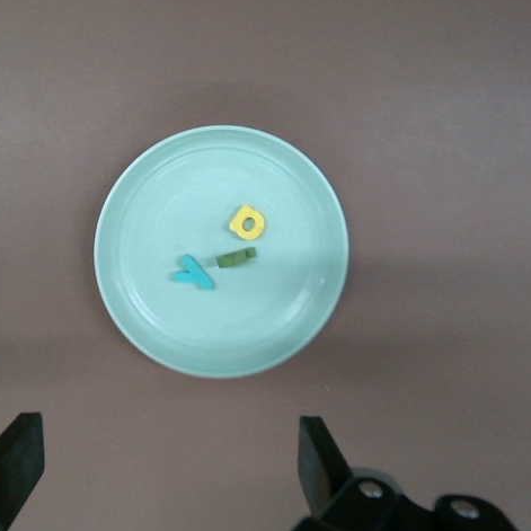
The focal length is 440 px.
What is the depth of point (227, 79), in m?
0.341
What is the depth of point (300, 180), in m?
0.342
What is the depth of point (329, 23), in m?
0.337
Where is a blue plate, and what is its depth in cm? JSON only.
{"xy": [171, 205], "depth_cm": 34.9}
